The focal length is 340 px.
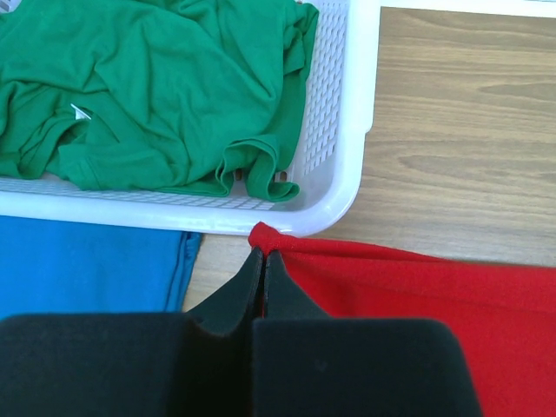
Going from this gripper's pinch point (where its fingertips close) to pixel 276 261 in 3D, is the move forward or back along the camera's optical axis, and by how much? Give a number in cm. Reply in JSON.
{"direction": "back", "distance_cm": 2.4}

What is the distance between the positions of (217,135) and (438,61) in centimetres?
20.2

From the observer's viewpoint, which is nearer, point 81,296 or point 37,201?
point 37,201

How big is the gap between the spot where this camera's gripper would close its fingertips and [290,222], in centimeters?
3.9

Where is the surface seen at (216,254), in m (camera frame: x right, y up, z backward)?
(-0.054, -0.035, -0.289)

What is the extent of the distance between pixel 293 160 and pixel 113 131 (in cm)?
15.0

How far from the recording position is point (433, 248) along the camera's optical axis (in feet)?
0.908

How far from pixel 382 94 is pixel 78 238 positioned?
28.3 centimetres

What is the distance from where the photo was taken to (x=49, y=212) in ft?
0.636

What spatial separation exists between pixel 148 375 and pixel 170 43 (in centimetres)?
30.3

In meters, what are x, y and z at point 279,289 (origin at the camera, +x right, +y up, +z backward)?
(0.000, -0.022, -0.096)

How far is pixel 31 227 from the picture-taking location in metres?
0.279

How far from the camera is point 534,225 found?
27.3cm

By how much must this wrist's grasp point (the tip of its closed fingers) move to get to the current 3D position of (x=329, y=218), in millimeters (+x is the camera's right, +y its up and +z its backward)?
(33, 16, -34)

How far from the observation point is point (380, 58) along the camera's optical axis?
11.73 inches

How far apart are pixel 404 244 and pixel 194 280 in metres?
0.178

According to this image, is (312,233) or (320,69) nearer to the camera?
(312,233)

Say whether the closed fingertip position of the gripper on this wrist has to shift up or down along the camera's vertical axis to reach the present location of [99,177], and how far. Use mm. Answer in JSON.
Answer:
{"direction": "up", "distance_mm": 43}

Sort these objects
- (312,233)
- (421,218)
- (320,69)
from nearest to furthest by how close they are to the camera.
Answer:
(312,233), (320,69), (421,218)

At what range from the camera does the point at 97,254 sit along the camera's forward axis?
273 mm

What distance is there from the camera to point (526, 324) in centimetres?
22.4

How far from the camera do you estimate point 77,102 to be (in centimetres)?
28.7

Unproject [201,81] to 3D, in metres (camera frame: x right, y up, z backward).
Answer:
(-0.063, 0.106, -0.273)

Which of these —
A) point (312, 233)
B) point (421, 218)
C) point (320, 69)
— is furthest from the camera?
point (421, 218)

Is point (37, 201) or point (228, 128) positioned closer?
point (37, 201)

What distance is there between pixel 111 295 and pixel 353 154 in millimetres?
215

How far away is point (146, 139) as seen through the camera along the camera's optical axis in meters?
0.280
